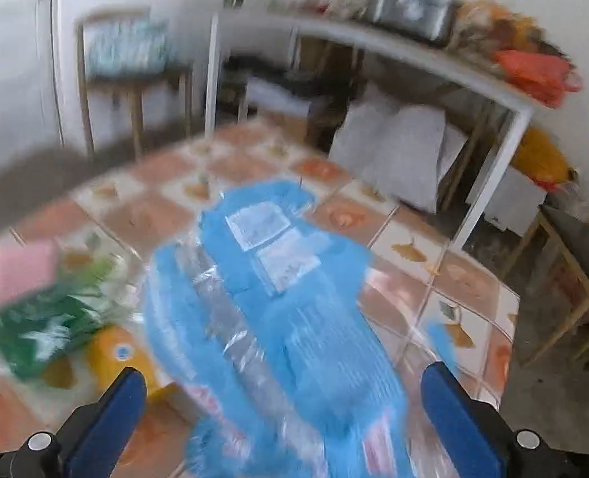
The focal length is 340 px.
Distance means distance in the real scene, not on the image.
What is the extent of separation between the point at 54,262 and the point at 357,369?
319mm

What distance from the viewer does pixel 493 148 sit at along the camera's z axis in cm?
155.6

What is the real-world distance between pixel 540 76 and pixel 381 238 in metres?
0.835

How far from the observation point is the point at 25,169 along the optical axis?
127.1cm

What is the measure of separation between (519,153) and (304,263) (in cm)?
190.1

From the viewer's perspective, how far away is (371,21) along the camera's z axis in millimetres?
848

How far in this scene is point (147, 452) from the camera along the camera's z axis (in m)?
0.204

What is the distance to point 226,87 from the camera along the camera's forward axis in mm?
1738

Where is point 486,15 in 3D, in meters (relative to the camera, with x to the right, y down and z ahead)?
(0.657, -0.788, 0.849)

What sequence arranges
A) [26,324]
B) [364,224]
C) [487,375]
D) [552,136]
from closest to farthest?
[26,324] → [487,375] → [364,224] → [552,136]

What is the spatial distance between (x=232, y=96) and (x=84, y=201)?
5.066 ft

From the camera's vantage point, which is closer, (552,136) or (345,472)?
(345,472)

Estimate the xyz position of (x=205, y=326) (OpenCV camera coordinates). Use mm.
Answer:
(-53, 51, 194)

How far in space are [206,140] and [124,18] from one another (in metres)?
1.143

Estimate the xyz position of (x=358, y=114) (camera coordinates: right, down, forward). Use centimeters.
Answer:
(25.5, -50.1, 128.9)

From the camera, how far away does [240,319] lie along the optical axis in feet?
0.625

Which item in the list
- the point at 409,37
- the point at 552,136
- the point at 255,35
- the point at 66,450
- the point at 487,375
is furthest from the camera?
the point at 255,35

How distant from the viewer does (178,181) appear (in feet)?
1.617

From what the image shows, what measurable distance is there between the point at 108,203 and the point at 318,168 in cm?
35.7

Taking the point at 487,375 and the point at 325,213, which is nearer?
the point at 487,375

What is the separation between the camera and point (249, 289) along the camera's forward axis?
0.191 m

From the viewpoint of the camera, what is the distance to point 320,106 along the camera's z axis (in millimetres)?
1281
